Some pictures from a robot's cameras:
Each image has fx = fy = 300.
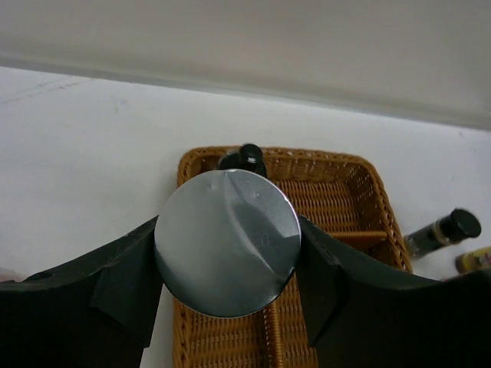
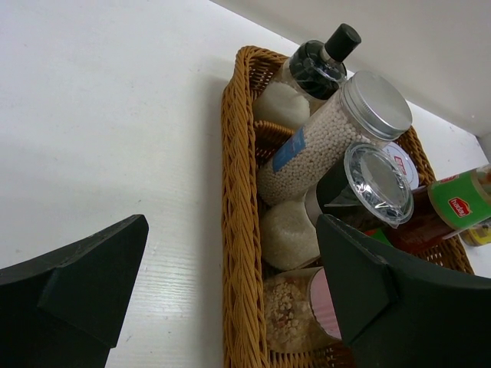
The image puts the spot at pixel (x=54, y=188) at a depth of 23.9 cm.
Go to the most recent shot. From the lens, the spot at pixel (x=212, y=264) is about 27.0 cm away.
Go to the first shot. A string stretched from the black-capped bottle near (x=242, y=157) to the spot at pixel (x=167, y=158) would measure 19.5 cm.
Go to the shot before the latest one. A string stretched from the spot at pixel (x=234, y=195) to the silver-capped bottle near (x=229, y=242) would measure 1.9 cm.
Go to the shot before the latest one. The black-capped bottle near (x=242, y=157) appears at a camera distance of 29.9 cm.
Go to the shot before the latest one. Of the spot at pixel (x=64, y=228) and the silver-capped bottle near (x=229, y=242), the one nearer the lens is the silver-capped bottle near (x=229, y=242).
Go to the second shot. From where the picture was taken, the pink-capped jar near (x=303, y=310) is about 20.7 cm away.
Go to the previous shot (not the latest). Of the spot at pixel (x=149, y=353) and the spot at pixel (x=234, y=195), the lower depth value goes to the spot at pixel (x=234, y=195).
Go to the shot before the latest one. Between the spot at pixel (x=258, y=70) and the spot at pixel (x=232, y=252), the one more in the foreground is the spot at pixel (x=232, y=252).
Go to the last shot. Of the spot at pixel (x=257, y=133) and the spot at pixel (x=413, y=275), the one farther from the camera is the spot at pixel (x=257, y=133).
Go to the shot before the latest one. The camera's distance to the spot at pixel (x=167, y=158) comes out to 45.7 cm.
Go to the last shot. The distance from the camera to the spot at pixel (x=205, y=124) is 34.5 cm.
